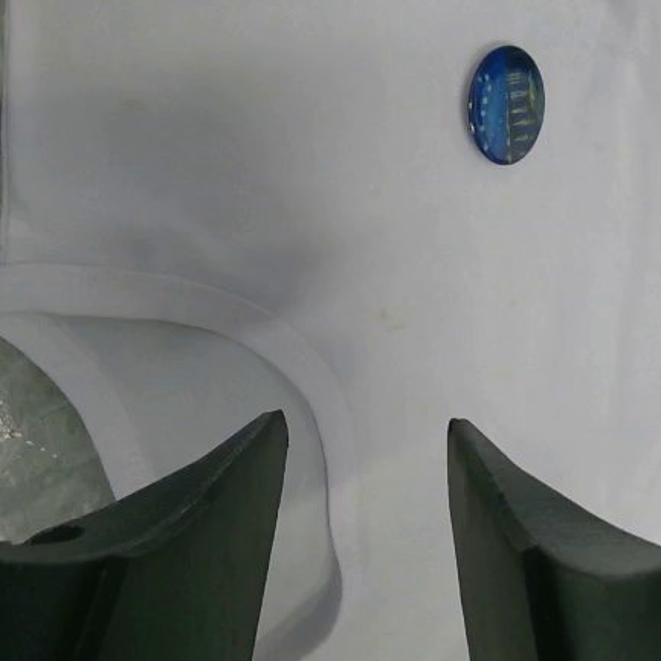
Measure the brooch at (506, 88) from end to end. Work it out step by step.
Physical size ≈ 4.3 cm
Endpoints: (506, 46), (506, 164)
Size in the image = 164 - 46 = 118 px
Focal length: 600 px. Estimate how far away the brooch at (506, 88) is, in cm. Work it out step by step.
Distance from the camera = focal length * physical size / size in the image = 600 * 4.3 / 118 = 21.9 cm
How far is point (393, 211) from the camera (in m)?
0.225
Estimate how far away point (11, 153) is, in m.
0.162
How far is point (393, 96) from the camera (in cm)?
21.3
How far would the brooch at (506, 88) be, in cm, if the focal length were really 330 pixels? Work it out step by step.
Distance from the camera = focal length * physical size / size in the image = 330 * 4.3 / 118 = 12.0 cm
